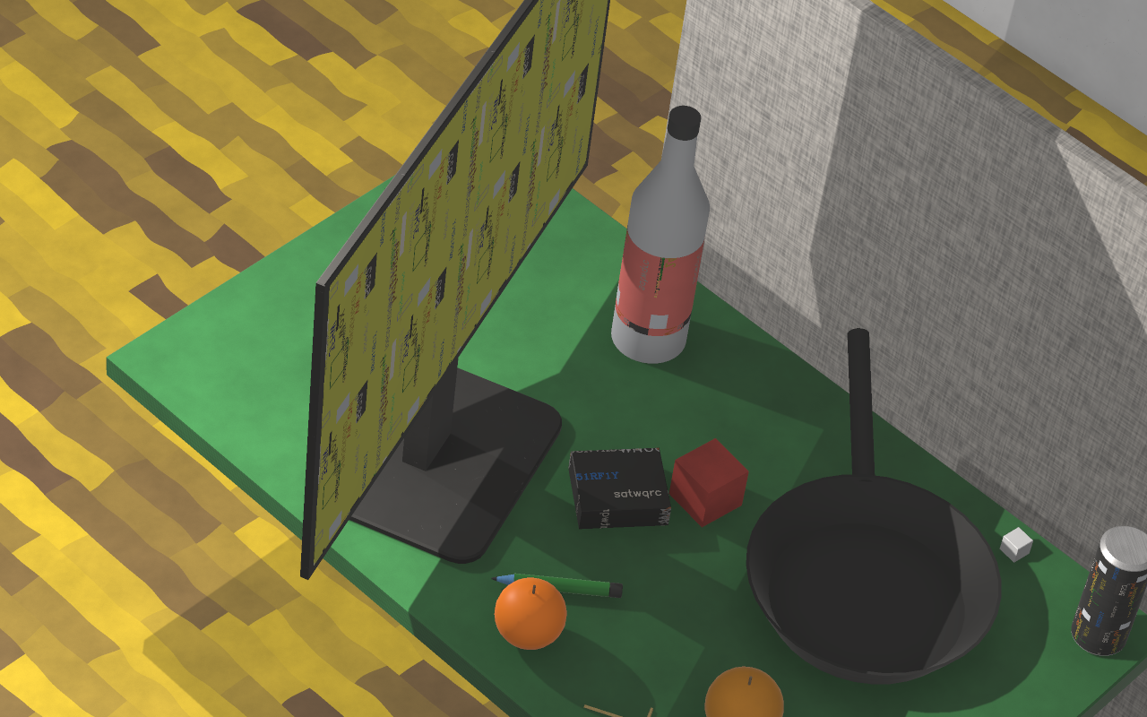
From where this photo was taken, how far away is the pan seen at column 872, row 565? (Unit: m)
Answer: 3.04
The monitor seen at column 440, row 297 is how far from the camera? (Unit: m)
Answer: 2.84
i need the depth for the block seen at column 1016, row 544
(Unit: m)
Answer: 3.05
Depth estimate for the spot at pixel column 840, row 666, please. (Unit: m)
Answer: 2.90
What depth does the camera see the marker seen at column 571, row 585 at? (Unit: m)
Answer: 2.97
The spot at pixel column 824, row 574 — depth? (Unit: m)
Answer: 3.02
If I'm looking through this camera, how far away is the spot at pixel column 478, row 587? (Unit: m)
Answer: 2.98
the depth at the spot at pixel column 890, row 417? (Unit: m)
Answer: 3.74
